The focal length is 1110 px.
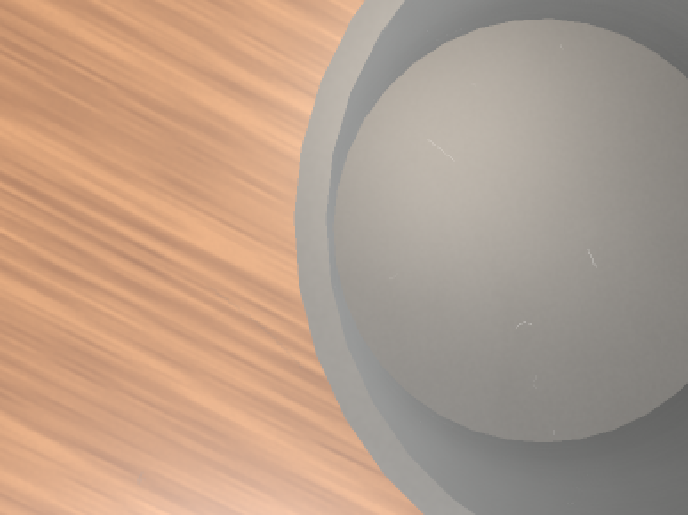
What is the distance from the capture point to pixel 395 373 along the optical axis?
182 millimetres

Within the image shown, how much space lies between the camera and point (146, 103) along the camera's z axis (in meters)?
0.185

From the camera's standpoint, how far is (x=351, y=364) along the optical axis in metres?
0.107

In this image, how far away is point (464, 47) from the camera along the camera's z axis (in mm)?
181

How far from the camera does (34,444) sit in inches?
7.32

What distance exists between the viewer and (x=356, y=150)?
18.1 centimetres

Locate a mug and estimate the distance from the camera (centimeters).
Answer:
(667, 221), 18.1 centimeters
